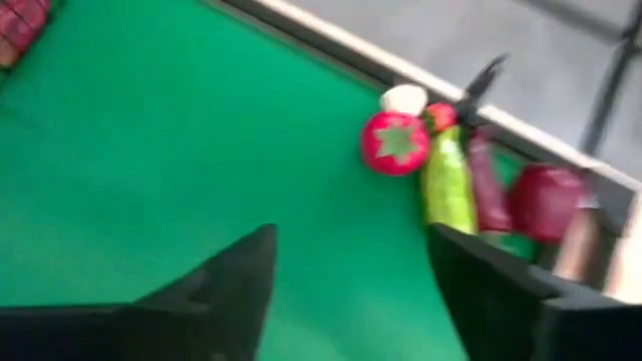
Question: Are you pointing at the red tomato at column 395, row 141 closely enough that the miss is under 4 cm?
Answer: no

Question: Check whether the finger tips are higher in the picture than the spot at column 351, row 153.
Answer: no

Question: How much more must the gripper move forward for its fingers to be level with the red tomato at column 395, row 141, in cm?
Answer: roughly 22.1 cm

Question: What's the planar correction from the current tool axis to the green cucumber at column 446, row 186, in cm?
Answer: right by 11.2 cm, then down by 6.6 cm

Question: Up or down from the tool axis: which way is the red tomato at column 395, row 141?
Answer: down

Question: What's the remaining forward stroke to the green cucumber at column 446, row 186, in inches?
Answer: roughly 8.4 in

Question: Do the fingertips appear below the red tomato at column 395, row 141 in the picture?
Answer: yes

